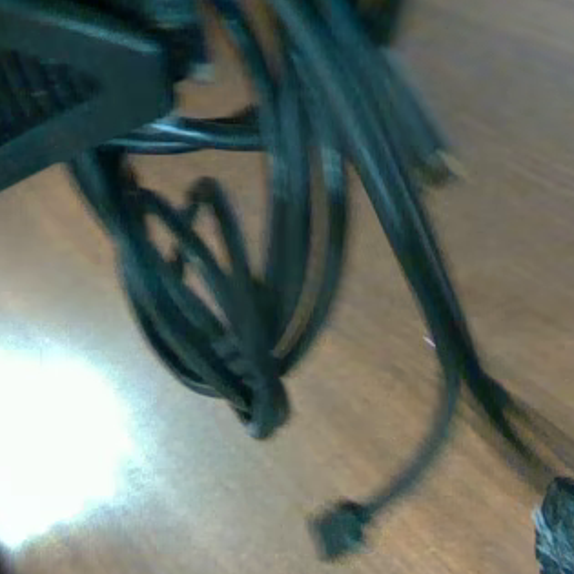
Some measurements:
Estimate how far from the lens the black plug is. Roughly is fine. 15 inches
Can you tell whether the black plug is broader than 2 inches? No
